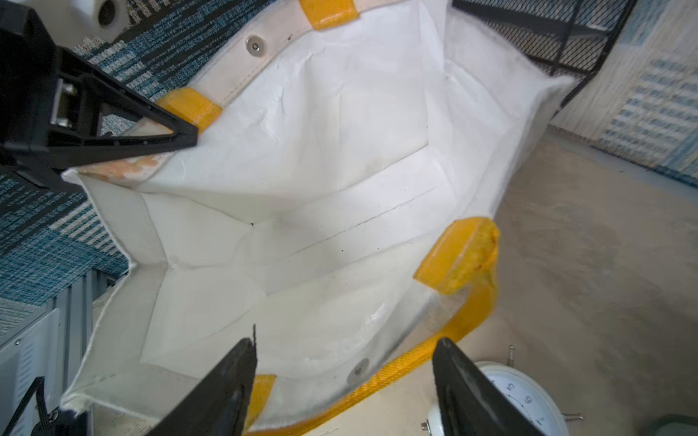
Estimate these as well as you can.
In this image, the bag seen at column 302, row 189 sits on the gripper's left.
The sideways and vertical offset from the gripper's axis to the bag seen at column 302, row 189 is 5.7 cm left and 2.3 cm down.
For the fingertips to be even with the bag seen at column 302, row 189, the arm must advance 23.0 cm.
